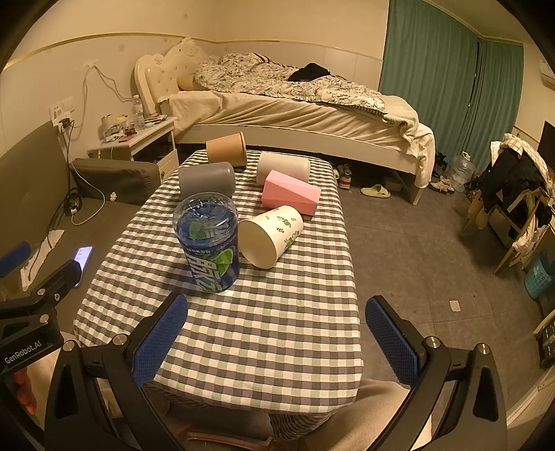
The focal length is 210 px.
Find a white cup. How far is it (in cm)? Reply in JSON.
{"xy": [283, 167], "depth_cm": 40.1}
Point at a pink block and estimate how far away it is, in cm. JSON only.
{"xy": [290, 194], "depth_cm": 35.6}
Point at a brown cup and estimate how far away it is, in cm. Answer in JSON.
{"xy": [227, 149], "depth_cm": 44.6}
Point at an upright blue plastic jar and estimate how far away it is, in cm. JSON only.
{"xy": [209, 243], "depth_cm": 20.4}
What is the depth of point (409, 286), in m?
0.891
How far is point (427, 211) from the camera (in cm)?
139.9
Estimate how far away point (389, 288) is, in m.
0.884
